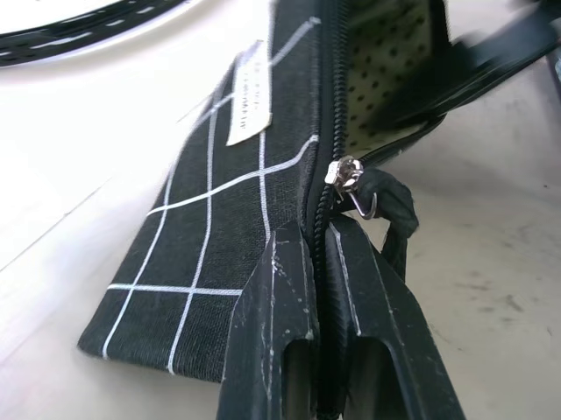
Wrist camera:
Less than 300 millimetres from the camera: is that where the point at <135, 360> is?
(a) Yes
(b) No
a
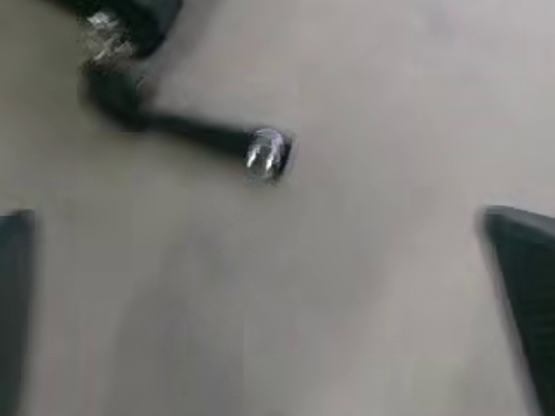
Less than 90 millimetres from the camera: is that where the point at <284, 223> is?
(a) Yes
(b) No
b
